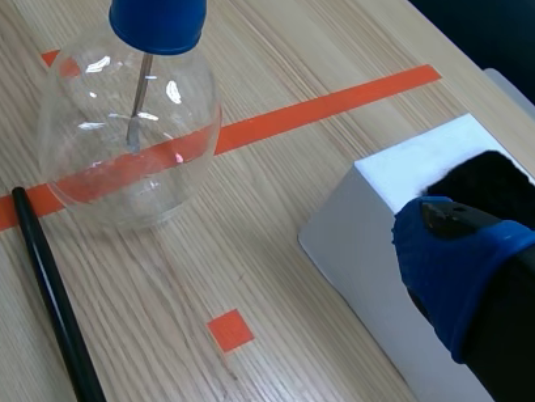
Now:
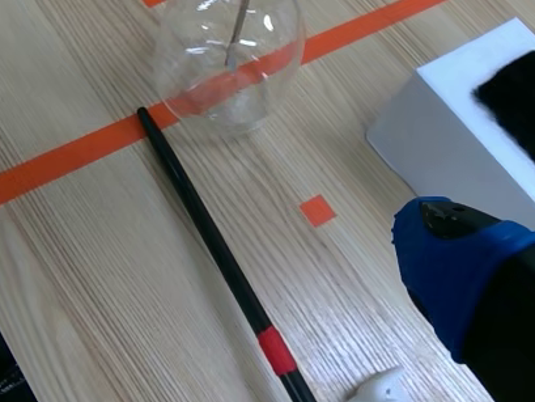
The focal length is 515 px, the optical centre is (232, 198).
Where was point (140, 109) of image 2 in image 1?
[16, 189]
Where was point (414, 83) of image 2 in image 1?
[351, 176]
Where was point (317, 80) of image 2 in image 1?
[244, 169]
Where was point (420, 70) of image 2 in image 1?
[359, 162]
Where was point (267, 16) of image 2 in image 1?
[171, 84]
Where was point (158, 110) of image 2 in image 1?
[41, 193]
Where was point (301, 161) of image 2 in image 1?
[216, 266]
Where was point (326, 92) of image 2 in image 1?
[254, 184]
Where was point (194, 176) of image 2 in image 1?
[74, 278]
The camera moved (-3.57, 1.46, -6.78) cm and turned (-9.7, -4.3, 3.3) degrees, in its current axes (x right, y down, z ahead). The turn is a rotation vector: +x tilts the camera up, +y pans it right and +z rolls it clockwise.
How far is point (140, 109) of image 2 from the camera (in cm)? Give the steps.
In image 1: (16, 189)
Lens distortion: small
Corrected for the turn = (16, 189) rotated by (9.7, 4.3, -3.3) degrees = (55, 114)
Disparity in x = 55 − 140 = -85 px
Pixels from centre = 55 − 232 = -177 px
Depth = (focal length × move right − pixels from centre × move ahead) / disparity = (515 × (-3.57) − (-177) × (-6.78)) / (-85) = (-1838.55 − 1200.06) / (-85) = -3038.61 / (-85) = 35.7 cm
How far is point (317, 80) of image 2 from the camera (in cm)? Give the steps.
In image 1: (244, 169)
Lens distortion: small
Corrected for the turn = (244, 169) rotated by (9.7, 4.3, -3.3) degrees = (279, 78)
Disparity in x = 279 − 317 = -38 px
Pixels from centre = 279 − 232 = 47 px
Depth = (focal length × move right − pixels from centre × move ahead) / disparity = (515 × (-3.57) − 47 × (-6.78)) / (-38) = (-1838.55 − (-318.66)) / (-38) = -1519.89 / (-38) = 40.0 cm
